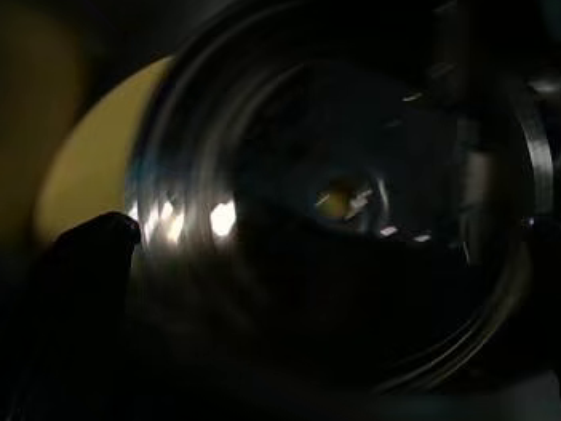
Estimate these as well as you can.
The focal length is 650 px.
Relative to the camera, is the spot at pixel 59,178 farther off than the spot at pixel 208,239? Yes.
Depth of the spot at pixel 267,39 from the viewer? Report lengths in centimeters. 23.8 cm, roughly.
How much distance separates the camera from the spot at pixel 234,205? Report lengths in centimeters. It's 23.4 cm away.
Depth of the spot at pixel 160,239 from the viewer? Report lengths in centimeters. Maybe 22.3 cm.
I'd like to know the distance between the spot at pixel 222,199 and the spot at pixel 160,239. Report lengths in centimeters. About 2.7 cm apart.
